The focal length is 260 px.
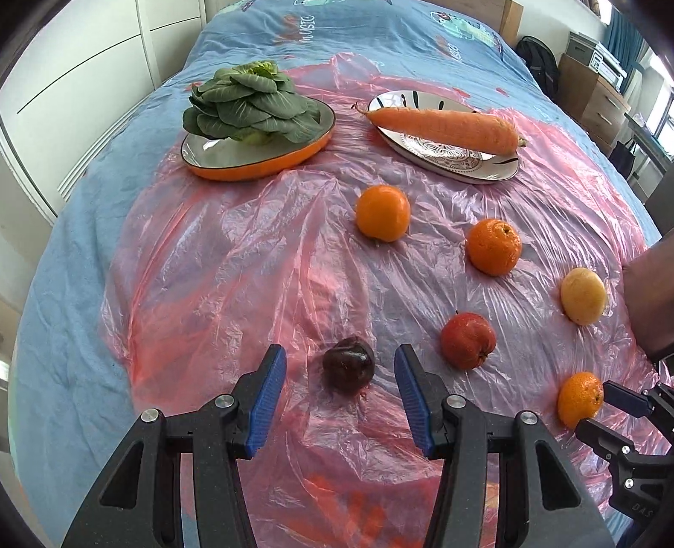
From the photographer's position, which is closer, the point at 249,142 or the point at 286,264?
the point at 286,264

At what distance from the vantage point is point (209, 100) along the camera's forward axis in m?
0.17

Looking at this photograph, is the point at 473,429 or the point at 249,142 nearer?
the point at 473,429

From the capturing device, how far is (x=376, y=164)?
22.5cm

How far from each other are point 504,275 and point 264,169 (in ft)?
0.70

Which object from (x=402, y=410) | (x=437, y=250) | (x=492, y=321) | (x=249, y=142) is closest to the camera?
(x=402, y=410)

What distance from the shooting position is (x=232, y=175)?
20.4 centimetres

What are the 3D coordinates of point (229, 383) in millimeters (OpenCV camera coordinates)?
(-53, 53, 112)

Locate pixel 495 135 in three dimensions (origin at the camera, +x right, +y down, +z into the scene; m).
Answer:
(0.177, -0.156, 0.224)

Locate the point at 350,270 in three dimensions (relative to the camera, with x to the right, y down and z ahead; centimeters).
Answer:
(0.9, -0.2, 16.7)

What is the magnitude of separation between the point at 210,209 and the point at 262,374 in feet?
0.49

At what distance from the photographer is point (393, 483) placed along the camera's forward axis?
0.335 feet

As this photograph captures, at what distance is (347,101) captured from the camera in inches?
11.79

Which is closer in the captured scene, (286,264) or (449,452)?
(449,452)

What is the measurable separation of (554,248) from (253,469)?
29.0 cm

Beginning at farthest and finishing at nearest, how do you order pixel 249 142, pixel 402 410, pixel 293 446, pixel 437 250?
pixel 249 142
pixel 437 250
pixel 402 410
pixel 293 446

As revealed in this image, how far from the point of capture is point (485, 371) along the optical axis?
0.14 m

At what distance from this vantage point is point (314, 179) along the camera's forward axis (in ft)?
0.69

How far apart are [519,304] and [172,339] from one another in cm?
23.8

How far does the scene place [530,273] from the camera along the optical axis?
0.17 metres

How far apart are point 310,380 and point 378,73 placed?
1.460ft

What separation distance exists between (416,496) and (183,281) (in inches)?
7.56

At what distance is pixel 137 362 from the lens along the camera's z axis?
4.91 inches
